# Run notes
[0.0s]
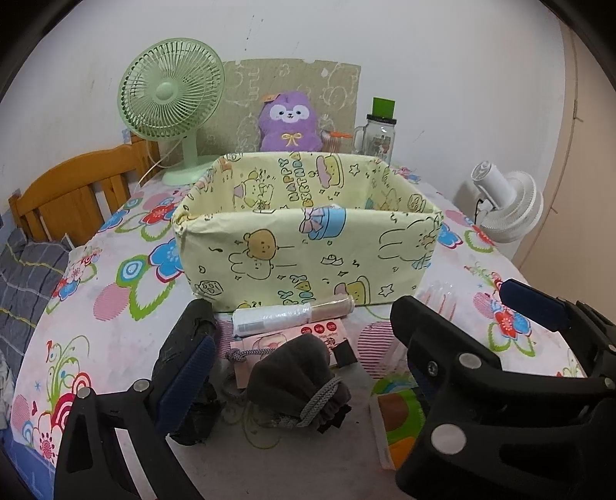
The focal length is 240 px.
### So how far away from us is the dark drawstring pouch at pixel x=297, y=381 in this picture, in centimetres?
12.2 centimetres

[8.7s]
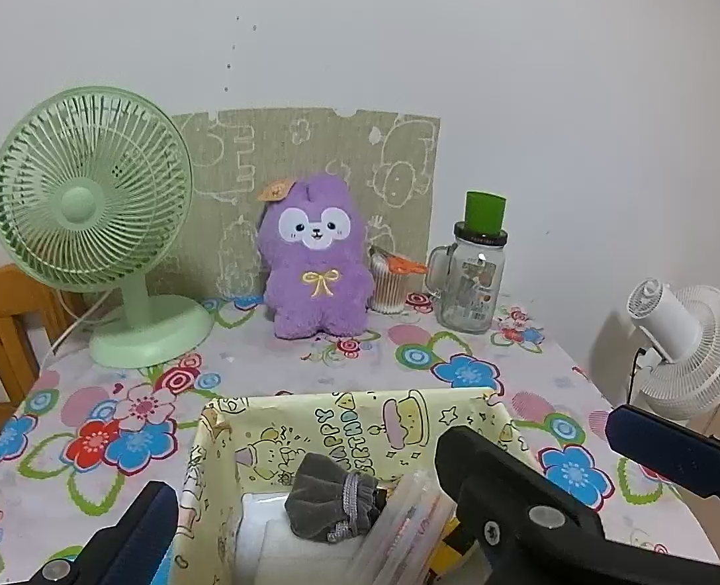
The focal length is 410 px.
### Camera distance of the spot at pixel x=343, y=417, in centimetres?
25.0 centimetres

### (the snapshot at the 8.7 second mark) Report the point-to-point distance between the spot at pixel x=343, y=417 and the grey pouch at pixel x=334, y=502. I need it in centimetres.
5.6 centimetres

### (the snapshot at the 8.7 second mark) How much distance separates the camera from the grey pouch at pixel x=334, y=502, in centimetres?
21.5 centimetres

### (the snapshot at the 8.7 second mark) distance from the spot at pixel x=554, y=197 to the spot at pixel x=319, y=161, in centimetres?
40.6 centimetres

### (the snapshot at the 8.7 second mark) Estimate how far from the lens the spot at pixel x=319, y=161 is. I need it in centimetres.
56.5 centimetres

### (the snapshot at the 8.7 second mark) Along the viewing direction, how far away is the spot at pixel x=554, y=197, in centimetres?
65.1 centimetres

